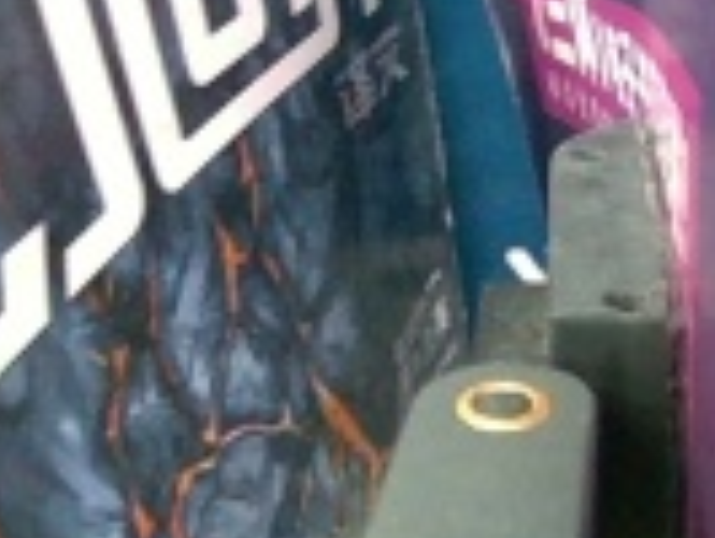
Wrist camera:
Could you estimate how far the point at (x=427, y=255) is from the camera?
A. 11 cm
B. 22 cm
B.
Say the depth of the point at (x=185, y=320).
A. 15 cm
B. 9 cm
A.
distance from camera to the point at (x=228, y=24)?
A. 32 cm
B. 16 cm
B.
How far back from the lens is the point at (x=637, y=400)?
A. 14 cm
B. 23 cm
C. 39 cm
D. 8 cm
D.
